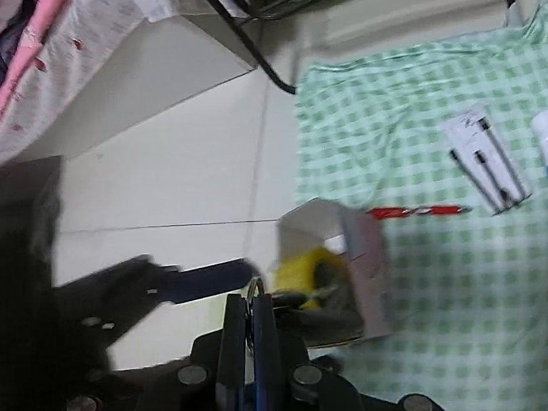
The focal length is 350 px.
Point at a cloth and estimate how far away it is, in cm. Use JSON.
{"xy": [507, 289], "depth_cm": 31.9}
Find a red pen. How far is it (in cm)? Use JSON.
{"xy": [379, 214], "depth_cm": 45.5}
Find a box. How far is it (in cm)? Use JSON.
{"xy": [347, 232], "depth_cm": 37.9}
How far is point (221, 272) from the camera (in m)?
0.21
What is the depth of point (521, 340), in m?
0.29
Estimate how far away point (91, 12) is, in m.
0.54
